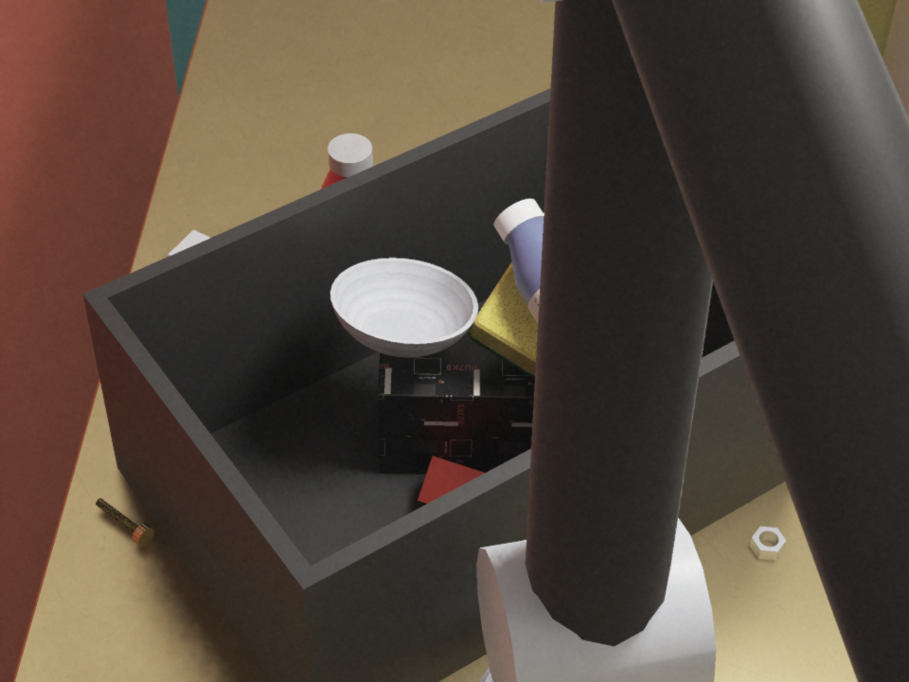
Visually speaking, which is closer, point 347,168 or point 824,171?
point 824,171

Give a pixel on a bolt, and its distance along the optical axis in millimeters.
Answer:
(138, 531), 1192 millimeters

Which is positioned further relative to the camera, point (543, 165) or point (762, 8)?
point (543, 165)

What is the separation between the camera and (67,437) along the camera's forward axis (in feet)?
7.36

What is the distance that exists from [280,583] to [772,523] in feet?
1.22

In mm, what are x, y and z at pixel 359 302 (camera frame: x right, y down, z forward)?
(-61, -25, 1187)

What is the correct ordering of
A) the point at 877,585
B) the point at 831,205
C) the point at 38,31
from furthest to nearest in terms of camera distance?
the point at 38,31
the point at 831,205
the point at 877,585

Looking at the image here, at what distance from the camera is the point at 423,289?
1.20 meters

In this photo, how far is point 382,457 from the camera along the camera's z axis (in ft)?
4.02

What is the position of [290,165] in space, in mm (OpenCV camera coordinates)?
(-130, -139, 1450)

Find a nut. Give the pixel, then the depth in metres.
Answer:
[769,536], 1.207 metres

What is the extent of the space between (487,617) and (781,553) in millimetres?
271

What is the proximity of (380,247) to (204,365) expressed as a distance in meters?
0.14

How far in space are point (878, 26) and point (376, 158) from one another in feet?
4.69

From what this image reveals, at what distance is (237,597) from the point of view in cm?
110.9

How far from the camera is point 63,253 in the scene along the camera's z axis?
216.7 centimetres

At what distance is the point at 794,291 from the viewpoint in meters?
0.55

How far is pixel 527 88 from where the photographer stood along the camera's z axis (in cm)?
151.7

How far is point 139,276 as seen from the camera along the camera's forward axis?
1.13 m
